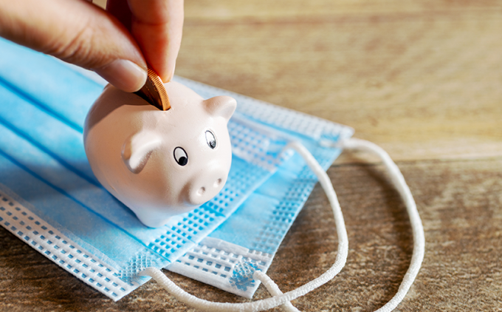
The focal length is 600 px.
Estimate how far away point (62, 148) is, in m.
0.248
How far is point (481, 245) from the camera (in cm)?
24.3
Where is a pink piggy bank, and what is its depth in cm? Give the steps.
Location: (160, 150)
Edge pixels: (85, 144), (231, 156)
Apparent size = sqrt((231 - 85)**2 + (156 - 144)**2) = 146 px
Physical size ~ 5.1 cm
Depth = focal length * physical size / apparent size = 600 * 5.1 / 146 = 21.0 cm
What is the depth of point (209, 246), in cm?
22.8
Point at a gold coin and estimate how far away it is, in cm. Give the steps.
Location: (154, 92)
Edge pixels: (148, 68), (163, 109)
Apparent size = sqrt((163 - 148)**2 + (109 - 68)**2) = 44 px
Physical size ~ 1.5 cm
Depth = focal length * physical size / apparent size = 600 * 1.5 / 44 = 20.5 cm
